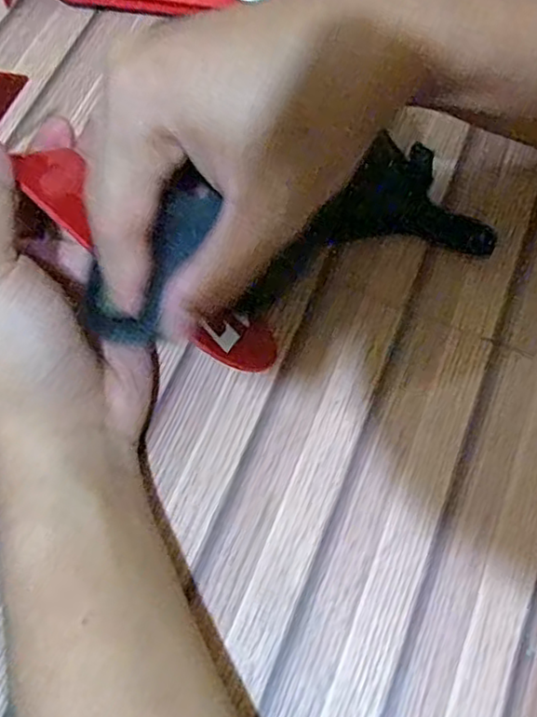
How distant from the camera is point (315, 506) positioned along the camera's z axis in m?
0.276

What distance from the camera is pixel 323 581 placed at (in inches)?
10.51

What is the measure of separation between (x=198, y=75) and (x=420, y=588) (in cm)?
20.6

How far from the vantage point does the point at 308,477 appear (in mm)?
280

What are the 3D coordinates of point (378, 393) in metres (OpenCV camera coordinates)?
(0.049, 0.015, 0.292)

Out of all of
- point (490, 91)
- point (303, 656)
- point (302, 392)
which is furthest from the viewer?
point (302, 392)

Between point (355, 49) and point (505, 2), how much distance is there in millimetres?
65

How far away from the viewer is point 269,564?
0.882 ft

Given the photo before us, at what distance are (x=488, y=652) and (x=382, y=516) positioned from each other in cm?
6.4

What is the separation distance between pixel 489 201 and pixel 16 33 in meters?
0.266

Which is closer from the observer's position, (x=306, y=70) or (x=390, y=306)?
(x=306, y=70)

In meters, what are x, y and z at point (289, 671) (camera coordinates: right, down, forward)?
(0.009, 0.118, 0.257)

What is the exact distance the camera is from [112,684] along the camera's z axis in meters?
0.208

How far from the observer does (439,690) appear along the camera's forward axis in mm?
255

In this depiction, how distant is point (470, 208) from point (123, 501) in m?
0.209

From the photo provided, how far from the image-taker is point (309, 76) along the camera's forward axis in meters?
0.197

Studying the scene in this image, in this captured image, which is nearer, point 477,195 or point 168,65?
point 168,65

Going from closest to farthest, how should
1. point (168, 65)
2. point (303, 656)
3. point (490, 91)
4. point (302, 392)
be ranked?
point (168, 65)
point (490, 91)
point (303, 656)
point (302, 392)

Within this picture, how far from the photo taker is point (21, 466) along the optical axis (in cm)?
22.6

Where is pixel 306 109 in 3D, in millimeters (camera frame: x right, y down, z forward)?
(12, -78, 201)

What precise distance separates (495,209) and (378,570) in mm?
177

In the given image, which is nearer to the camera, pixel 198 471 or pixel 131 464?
pixel 131 464

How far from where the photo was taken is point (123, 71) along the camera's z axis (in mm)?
193
